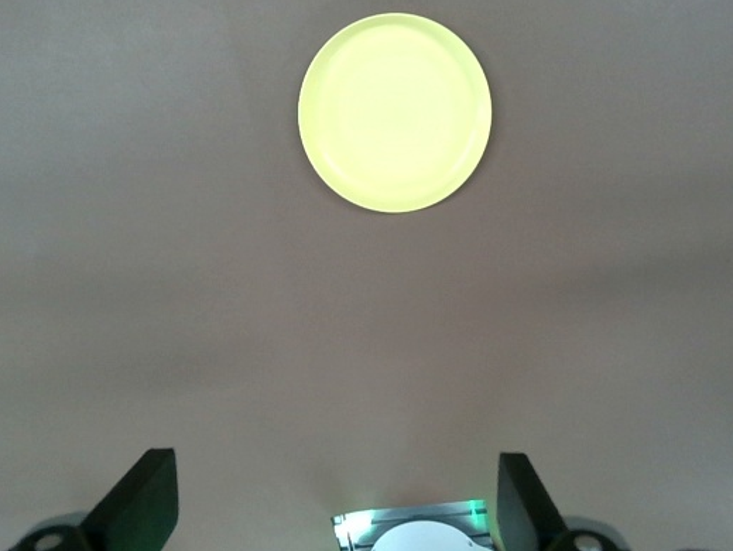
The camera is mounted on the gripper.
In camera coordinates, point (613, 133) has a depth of 526 mm.
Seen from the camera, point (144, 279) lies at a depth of 610 mm.
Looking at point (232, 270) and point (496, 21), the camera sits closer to point (496, 21).
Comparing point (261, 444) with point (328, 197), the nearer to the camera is point (328, 197).
